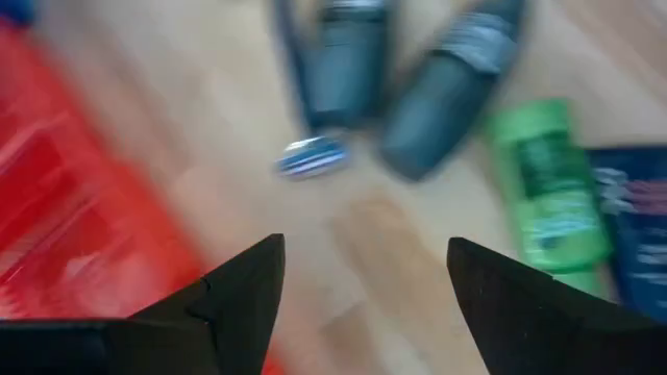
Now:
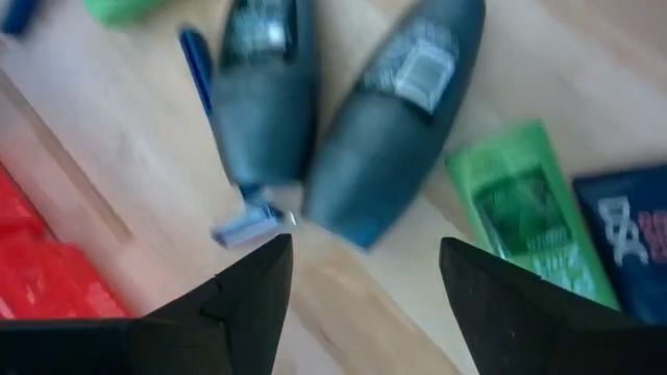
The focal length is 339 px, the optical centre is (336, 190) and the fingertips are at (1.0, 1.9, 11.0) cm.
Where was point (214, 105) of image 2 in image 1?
[305, 50]
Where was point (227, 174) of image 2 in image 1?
[302, 110]
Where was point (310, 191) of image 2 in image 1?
[387, 124]
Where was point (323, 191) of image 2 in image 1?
[399, 125]
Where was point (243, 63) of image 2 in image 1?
[341, 16]
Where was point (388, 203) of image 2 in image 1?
[448, 140]
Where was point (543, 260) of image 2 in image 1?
[555, 200]
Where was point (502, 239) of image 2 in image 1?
[526, 182]
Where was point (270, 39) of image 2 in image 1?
[363, 3]
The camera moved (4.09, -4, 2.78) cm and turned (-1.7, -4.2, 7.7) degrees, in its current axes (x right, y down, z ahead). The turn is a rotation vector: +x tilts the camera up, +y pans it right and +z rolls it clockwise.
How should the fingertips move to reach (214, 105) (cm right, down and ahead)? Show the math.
Same point in image 1: (305, 50)
Lens distortion: small
Without the rotation = (305, 50) rotated by (1.7, 4.2, -7.7) degrees = (310, 43)
Parallax in x = 310 - 214 = 96 px
Pixels from centre = 310 - 336 = -26 px
Depth = (focal length · move right - pixels from centre · move ahead) / parallax = (339 · 4.09 - (-26) · 2.78) / 96 = (1386.51 - (-72.28)) / 96 = 1458.79 / 96 = 15.2 cm
Right of the camera = (x - centre x) · depth / focal length = (214 - 336) · 15.2 / 339 = -5.5 cm
Down from the camera = (y - centre y) · depth / focal length = (105 - 190) · 15.2 / 339 = -3.8 cm
From the fingertips = (right, down, depth) - fingertips = (-5.5, -3.8, 15.2) - (1.0, 1.9, 11.0) = (-6.5, -5.7, 4.2) cm
Between the fingers? no
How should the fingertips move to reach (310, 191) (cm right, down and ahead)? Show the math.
Same point in image 1: (387, 124)
Lens distortion: small
Without the rotation = (387, 124) rotated by (1.7, 4.2, -7.7) degrees = (403, 105)
Parallax in x = 403 - 310 = 93 px
Pixels from centre = 403 - 336 = 67 px
Depth = (focal length · move right - pixels from centre · move ahead) / parallax = (339 · 4.09 - 67 · 2.78) / 93 = (1386.51 - 186.26) / 93 = 1200.25 / 93 = 12.9 cm
Right of the camera = (x - centre x) · depth / focal length = (310 - 336) · 12.9 / 339 = -1.0 cm
Down from the camera = (y - centre y) · depth / focal length = (191 - 190) · 12.9 / 339 = 0.0 cm
From the fingertips = (right, down, depth) - fingertips = (-1.0, 0.0, 12.9) - (1.0, 1.9, 11.0) = (-2.0, -1.9, 1.9) cm
Between the fingers? no
